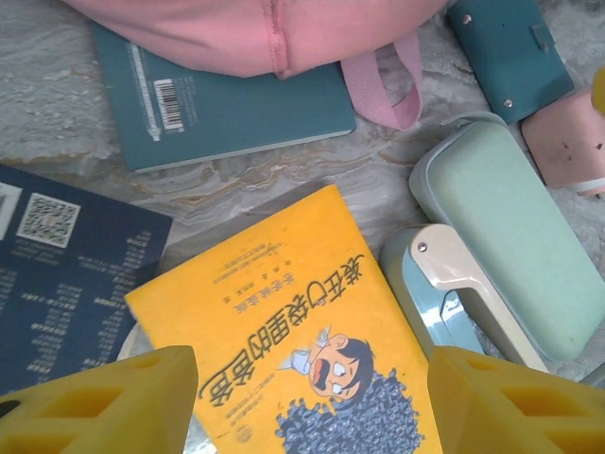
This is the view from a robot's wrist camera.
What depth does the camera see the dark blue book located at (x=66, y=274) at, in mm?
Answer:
About 203 mm from the camera.
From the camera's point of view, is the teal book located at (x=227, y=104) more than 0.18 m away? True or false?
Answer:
true
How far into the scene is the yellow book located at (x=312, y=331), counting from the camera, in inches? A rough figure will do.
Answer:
Maybe 9 in.
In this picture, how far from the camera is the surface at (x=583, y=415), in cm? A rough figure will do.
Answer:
Close to 6 cm.
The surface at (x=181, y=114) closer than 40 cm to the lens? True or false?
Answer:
true
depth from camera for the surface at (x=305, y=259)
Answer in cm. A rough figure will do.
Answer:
The camera is 23 cm from the surface at (x=305, y=259).
